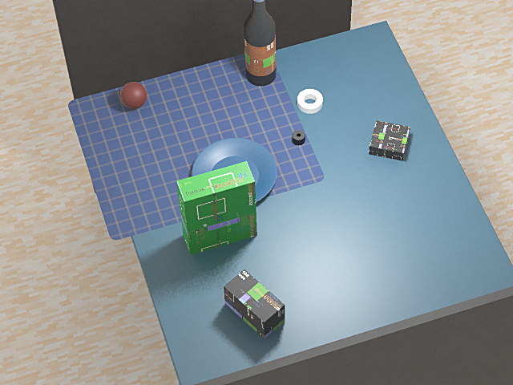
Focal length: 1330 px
From the camera, how far is the ball @ (133, 95)? Tell me briefly.
Maybe 324 centimetres.
I want to know how far the spot at pixel (476, 42) is from the camera. Tell me briefly.
Depth: 439 centimetres.
is the box @ (254, 304) further away than 120 centimetres from cam
Yes
Which is closest to the camera between the spot at pixel (98, 31) and the spot at pixel (251, 310)? Tell me briefly.
The spot at pixel (251, 310), I think.
Depth of the spot at pixel (317, 97) from the viewer? Answer in a sentence.
It's about 327 centimetres away.
